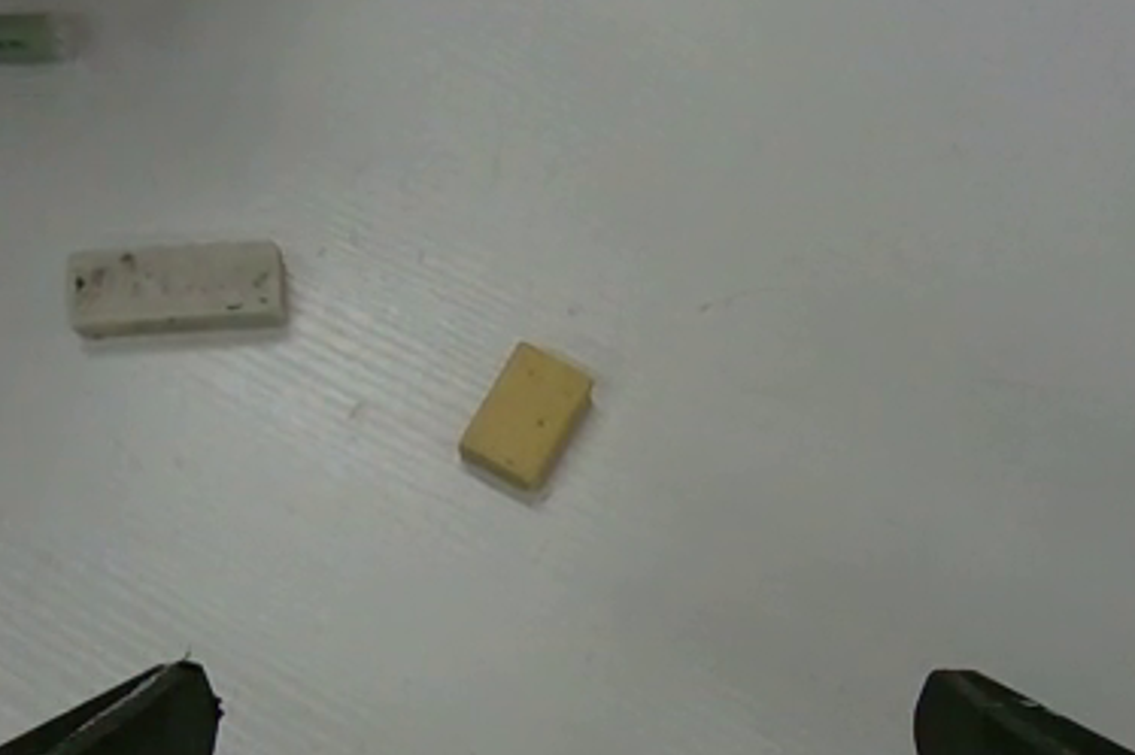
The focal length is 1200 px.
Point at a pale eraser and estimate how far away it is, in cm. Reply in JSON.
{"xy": [198, 286], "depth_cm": 30.5}
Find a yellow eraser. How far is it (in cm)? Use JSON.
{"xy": [538, 401], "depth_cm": 30.2}
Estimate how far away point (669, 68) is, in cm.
33.9
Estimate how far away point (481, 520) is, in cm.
30.6
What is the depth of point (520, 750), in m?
0.294
